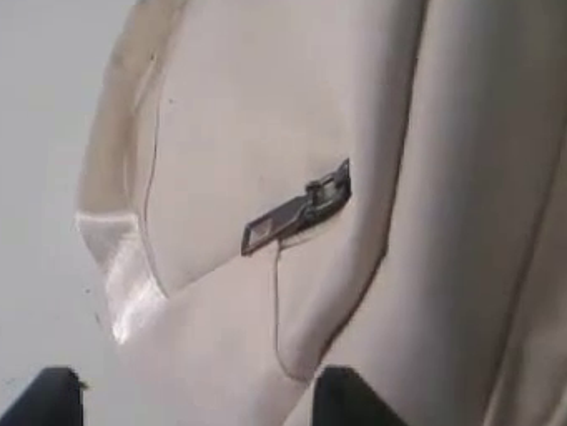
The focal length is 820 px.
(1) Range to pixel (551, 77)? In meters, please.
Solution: Looks like 0.137 meters.
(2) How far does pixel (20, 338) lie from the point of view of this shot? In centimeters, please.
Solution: I'd estimate 24.6 centimeters.
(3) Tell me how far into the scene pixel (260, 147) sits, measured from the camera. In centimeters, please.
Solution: 22.3 centimeters, roughly.
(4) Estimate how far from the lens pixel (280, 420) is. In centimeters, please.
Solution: That's 18.6 centimeters.
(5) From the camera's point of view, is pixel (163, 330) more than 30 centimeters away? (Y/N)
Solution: N
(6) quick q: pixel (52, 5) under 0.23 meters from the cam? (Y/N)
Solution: N
